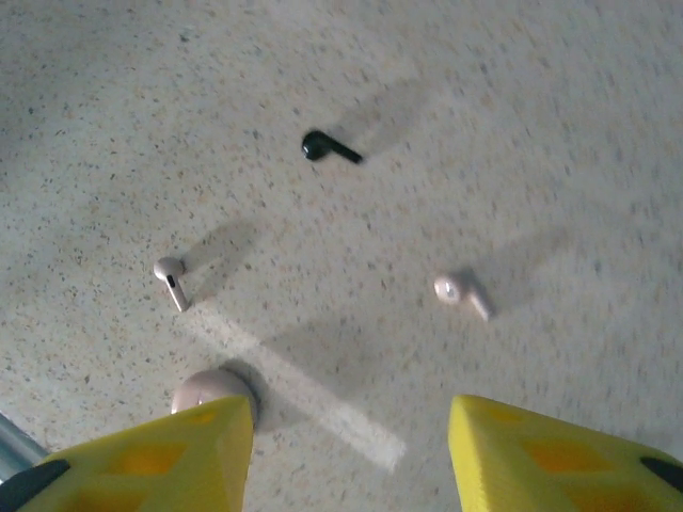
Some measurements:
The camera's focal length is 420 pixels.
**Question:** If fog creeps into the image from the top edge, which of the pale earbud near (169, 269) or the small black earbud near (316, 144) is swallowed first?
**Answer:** the small black earbud

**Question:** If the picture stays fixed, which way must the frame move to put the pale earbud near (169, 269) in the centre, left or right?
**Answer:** left

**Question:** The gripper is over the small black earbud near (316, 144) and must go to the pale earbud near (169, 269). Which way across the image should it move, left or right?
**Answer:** left

